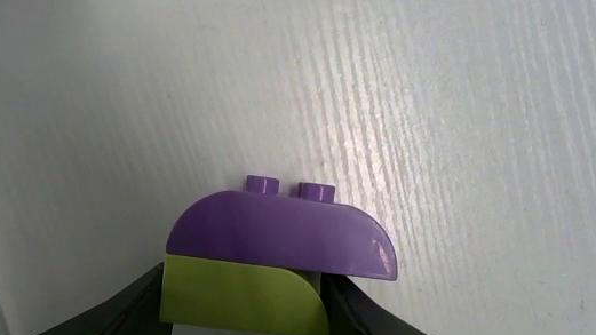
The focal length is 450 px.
Sweeping your gaze up the frame from its lower edge, which would you notice first, the purple half-round brick near [252, 225] or the lime green lego near [206, 293]?
a) the lime green lego
b) the purple half-round brick
Answer:
a) the lime green lego
Measuring distance in pixels from the image's bottom edge, which of the purple half-round brick near [252, 225] or the lime green lego near [206, 293] is closer?
a) the lime green lego
b) the purple half-round brick
Answer:
a) the lime green lego
